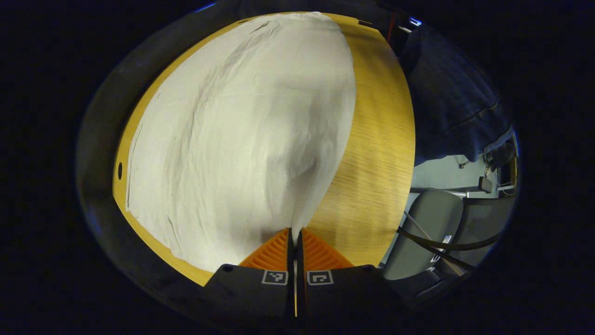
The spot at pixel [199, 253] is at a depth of 14.8 cm.
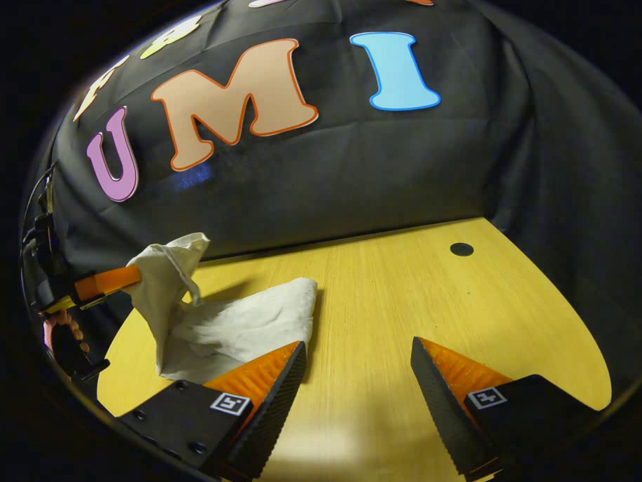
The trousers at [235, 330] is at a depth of 33.0 cm.
